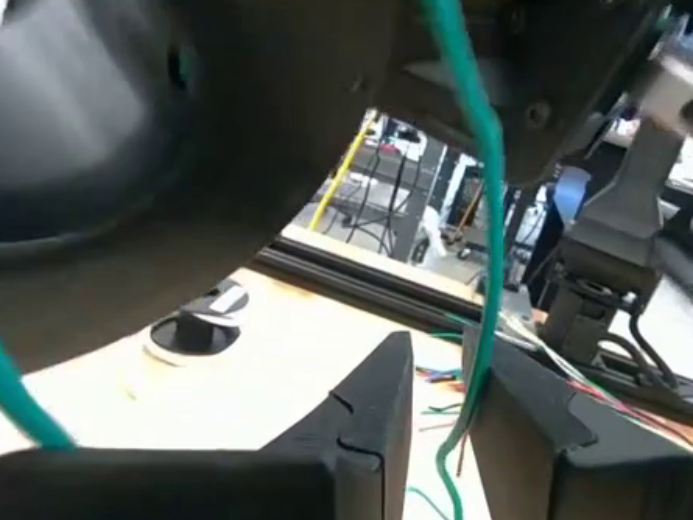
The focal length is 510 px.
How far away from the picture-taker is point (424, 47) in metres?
0.092

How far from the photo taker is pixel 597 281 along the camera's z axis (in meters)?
0.437

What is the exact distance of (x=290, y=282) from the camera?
50.1 centimetres

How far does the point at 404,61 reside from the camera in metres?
0.093

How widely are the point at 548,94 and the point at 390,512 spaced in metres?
0.088

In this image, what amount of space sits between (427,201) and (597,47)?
1.962 metres

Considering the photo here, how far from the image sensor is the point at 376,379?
7.9 centimetres

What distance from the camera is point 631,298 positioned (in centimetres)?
43.2

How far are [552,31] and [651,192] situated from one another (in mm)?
377

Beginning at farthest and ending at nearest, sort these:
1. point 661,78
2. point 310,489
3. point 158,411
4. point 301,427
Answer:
point 158,411 → point 661,78 → point 301,427 → point 310,489

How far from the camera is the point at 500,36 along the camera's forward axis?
104 millimetres

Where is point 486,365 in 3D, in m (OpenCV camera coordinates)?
(0.024, 0.018, 0.086)

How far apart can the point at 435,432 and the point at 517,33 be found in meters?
0.283

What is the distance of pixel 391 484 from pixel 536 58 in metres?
0.088

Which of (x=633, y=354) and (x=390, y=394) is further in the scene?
(x=633, y=354)

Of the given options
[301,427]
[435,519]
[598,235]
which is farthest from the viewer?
[598,235]

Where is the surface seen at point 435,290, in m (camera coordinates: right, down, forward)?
(0.096, 0.032, 0.533)

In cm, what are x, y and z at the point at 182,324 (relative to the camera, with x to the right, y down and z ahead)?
(-11.2, 4.5, 36.1)

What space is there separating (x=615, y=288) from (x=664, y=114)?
1.231ft

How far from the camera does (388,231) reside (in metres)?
2.125

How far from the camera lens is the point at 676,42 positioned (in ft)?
0.330

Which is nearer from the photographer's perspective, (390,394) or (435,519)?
(390,394)

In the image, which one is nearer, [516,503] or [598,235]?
[516,503]
